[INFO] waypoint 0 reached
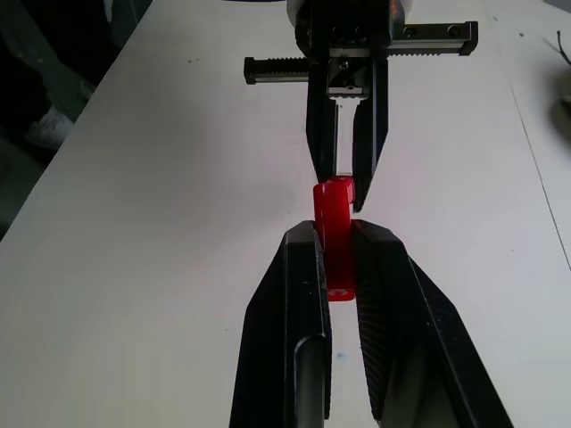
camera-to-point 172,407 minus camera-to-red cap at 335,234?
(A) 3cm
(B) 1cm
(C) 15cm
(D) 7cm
D
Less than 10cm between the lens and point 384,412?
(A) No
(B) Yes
B
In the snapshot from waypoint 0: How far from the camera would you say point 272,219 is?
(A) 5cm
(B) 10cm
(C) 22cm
C
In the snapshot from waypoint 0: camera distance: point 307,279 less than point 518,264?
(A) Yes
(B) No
A
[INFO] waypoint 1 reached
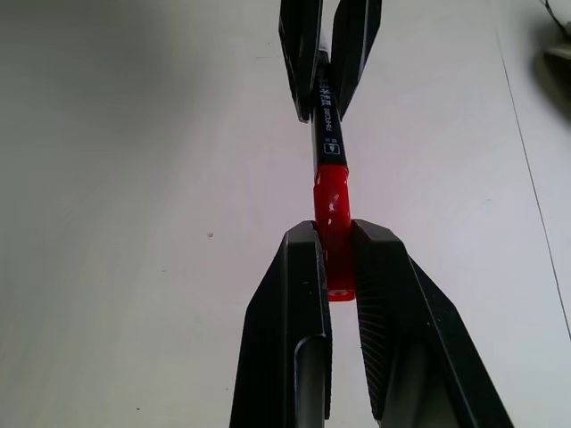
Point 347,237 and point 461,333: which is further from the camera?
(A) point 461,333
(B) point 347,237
B
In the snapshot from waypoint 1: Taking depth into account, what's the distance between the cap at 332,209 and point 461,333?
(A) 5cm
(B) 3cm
A
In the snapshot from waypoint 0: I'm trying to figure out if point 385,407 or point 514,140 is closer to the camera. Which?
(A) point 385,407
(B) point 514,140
A
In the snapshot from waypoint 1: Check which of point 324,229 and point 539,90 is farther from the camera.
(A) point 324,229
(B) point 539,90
B
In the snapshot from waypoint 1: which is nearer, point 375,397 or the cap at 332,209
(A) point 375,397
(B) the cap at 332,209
A
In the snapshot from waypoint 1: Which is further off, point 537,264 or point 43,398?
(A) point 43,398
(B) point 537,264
B
